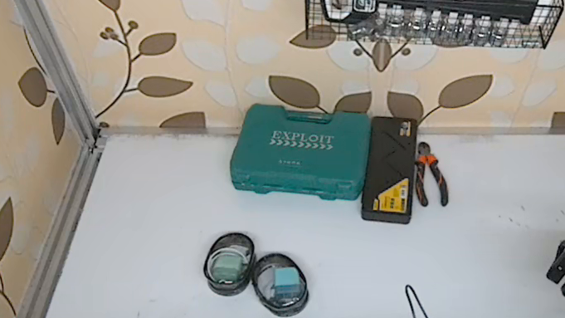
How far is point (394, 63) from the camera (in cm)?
114.1
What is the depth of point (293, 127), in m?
1.182
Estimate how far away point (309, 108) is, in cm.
122.7
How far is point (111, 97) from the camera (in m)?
1.212
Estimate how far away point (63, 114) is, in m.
1.202
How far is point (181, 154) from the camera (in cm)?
121.2
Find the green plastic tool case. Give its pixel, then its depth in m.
(276, 150), 1.142 m
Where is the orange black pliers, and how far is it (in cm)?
(426, 163), 116.9 cm
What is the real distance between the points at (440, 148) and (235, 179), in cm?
40.7
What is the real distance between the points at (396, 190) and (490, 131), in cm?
28.1
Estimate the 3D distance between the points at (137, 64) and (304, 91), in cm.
31.8
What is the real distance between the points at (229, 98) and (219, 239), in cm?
31.8
